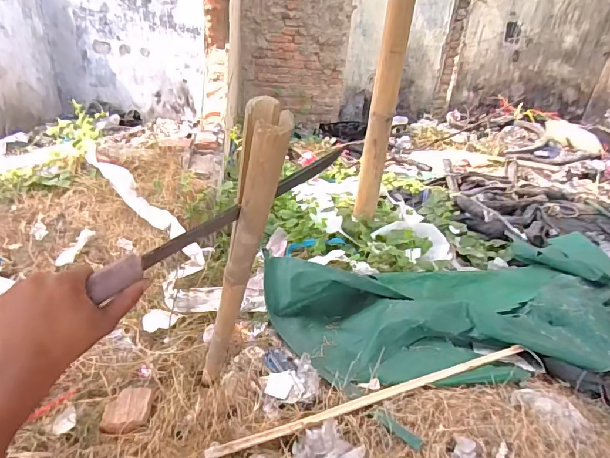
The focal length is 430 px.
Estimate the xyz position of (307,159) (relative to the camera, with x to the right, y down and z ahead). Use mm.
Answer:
(13, -445, 2727)

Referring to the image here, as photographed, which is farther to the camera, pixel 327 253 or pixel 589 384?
pixel 327 253

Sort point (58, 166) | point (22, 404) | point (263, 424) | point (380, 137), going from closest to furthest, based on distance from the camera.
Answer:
point (22, 404) → point (263, 424) → point (380, 137) → point (58, 166)

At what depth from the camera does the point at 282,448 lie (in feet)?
3.052

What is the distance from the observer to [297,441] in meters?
0.945

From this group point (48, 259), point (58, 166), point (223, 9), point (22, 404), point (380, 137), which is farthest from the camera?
point (223, 9)

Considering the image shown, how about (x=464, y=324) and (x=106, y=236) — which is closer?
(x=464, y=324)

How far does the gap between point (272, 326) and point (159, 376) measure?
1.123 feet

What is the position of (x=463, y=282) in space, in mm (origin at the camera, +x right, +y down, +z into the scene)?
(548, 184, 1515)

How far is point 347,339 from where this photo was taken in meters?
1.214

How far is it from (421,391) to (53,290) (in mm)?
946

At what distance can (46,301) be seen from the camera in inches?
14.10

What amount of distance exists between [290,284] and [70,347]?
38.21 inches

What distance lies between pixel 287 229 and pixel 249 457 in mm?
868

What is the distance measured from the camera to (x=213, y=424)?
959 millimetres

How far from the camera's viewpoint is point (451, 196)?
6.919 feet

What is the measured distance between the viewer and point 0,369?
327mm

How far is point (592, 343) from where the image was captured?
4.404 feet

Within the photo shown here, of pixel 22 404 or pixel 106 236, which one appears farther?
pixel 106 236

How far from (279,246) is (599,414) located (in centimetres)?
102.8

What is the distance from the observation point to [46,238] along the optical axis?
1476mm

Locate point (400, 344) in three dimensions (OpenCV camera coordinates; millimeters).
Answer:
(263, 321, 1210)

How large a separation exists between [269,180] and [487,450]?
84.2 centimetres
